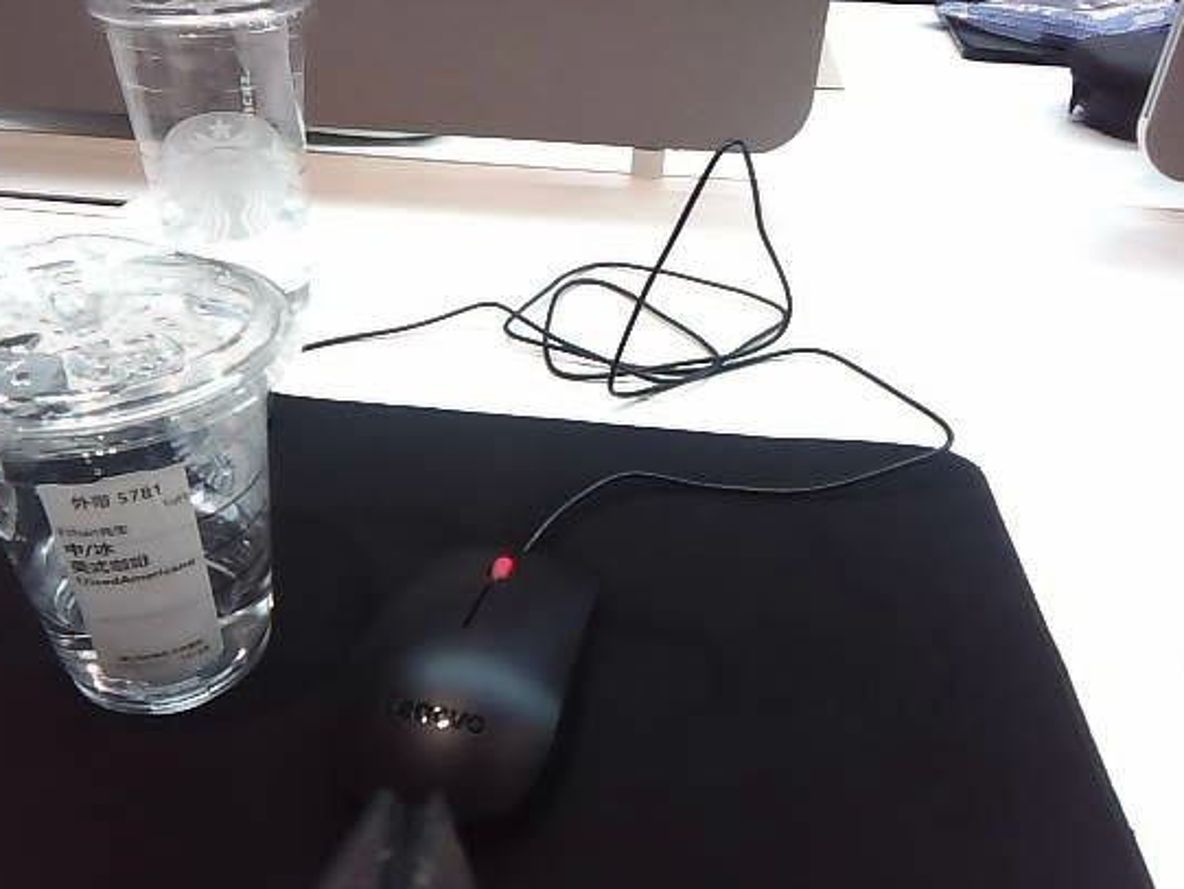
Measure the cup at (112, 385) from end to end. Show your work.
Actual size ~ 12.5 cm
Opposite edges: (24, 246), (268, 630)
Apparent size = sqrt((268 - 24)**2 + (630 - 246)**2) = 455 px
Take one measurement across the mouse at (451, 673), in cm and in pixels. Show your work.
Actual size ~ 5.7 cm
Opposite edges: (360, 647), (564, 706)
Apparent size = sqrt((564 - 360)**2 + (706 - 647)**2) = 212 px
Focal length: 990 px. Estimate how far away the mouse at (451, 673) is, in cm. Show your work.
Distance from the camera = focal length * actual size / apparent size = 990 * 5.7 / 212 = 26.6 cm
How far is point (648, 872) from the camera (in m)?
0.24
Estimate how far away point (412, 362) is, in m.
0.46
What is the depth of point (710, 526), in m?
0.35
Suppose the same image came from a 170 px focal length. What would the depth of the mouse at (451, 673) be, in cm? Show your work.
Distance from the camera = focal length * actual size / apparent size = 170 * 5.7 / 212 = 4.6 cm
